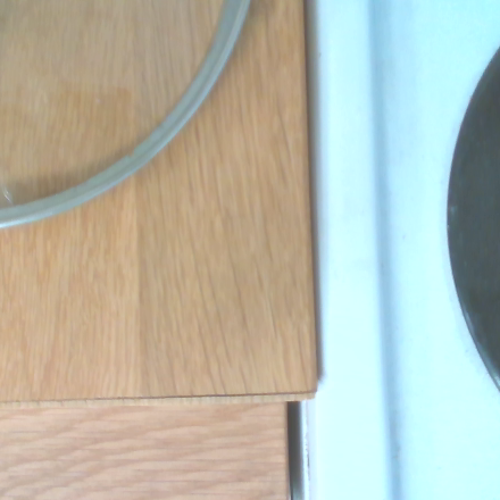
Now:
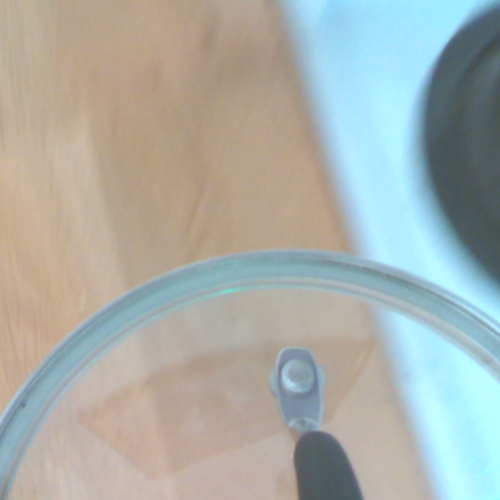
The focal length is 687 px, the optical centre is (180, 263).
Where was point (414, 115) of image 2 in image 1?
out of view
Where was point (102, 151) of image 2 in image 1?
out of view
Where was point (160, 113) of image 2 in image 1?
out of view
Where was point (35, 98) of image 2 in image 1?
out of view
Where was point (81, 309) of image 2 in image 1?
out of view
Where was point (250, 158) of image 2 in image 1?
out of view
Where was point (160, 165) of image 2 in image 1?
out of view
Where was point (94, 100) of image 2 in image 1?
out of view
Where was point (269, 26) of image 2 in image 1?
out of view
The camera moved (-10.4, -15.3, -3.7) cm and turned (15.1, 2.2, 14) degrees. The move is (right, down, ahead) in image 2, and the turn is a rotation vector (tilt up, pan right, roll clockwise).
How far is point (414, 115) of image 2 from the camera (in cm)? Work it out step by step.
In image 1: out of view, so can't triangulate
Depth ≈ 30.7 cm
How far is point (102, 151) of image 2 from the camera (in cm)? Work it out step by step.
In image 1: out of view, so can't triangulate
Depth ≈ 30.5 cm
